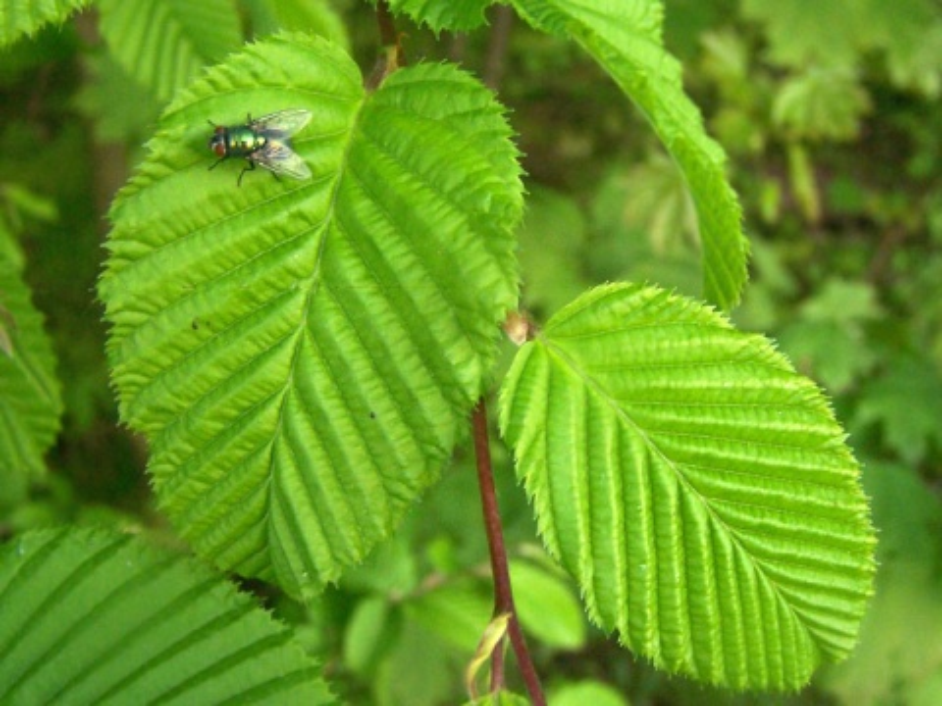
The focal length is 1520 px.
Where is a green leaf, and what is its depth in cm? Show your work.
Position in the image: (313, 306)
Edges: (238, 569), (399, 71)
Apparent size = sqrt((399 - 238)^2 + (569 - 71)^2) = 523 px
Actual size: about 5.3 cm
Depth = focal length * actual size / apparent size = 1520 * 5.3 / 523 = 15.4 cm
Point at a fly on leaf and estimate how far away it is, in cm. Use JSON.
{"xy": [263, 144], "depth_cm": 15.1}
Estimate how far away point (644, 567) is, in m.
0.159
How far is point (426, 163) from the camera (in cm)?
15.3
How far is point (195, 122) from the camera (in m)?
0.152
